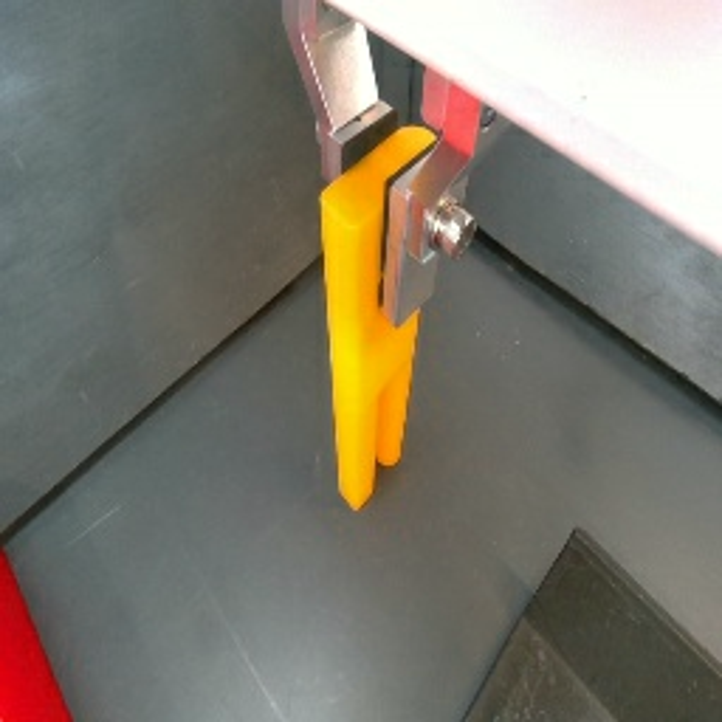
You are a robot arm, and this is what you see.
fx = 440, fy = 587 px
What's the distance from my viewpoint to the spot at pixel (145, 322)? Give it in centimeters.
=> Close to 26.1 cm.
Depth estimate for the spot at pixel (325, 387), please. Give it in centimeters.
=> Roughly 27.4 cm from the viewpoint.
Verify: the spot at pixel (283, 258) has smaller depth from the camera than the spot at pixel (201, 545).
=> no
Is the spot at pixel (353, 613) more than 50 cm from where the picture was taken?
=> no
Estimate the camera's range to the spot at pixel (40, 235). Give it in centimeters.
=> The spot at pixel (40, 235) sits about 23.4 cm away.
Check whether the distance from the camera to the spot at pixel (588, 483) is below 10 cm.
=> no
